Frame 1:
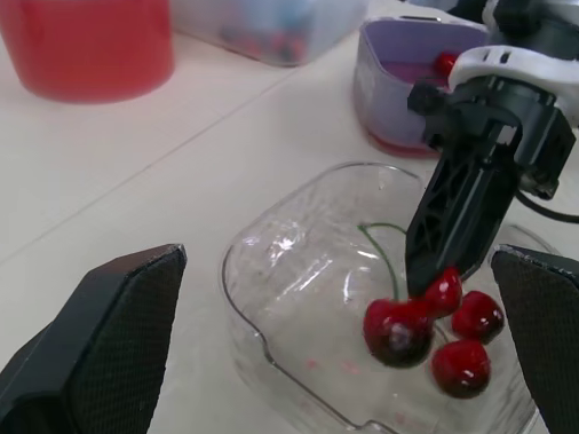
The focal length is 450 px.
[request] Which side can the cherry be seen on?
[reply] Right.
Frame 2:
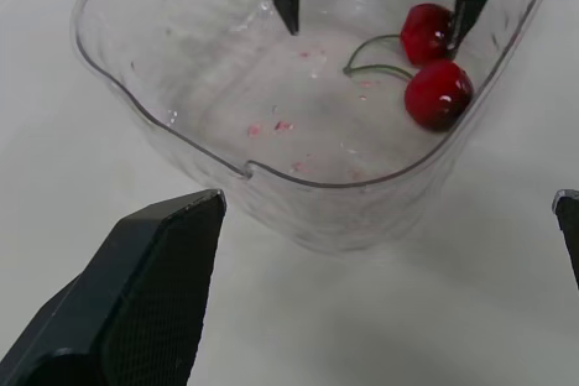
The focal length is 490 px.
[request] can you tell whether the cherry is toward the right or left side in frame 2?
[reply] Right.
